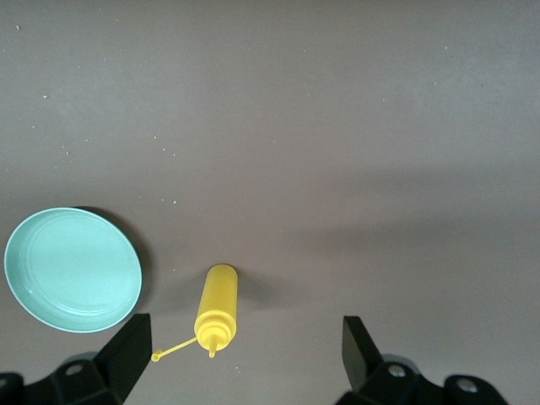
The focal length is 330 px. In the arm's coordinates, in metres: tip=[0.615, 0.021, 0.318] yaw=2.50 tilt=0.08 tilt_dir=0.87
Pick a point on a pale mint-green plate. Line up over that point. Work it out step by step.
Pale mint-green plate: pixel (72, 266)
Going straight down, the gripper lands at: (263, 201)
Error right in the picture: about -0.295 m
Error up in the picture: about -0.097 m
Picture right, in the arm's axes = (cos(yaw), sin(yaw)) = (cos(2.50), sin(2.50)) = (-0.801, 0.598)
Picture up, in the arm's axes = (-sin(yaw), cos(yaw)) = (-0.598, -0.801)
Move = error right * picture right + error up * picture up = -0.295 * (-0.801, 0.598) + (-0.097) * (-0.598, -0.801) = (0.294, -0.099) m
Target = tip + move = (0.615, 0.021) + (0.294, -0.099) = (0.909, -0.078) m
Distance to move = sqrt(0.294^2 + (-0.099)^2) = 0.310 m
Lined up already (within 0.02 m)? 0.310 >= 0.02, so no
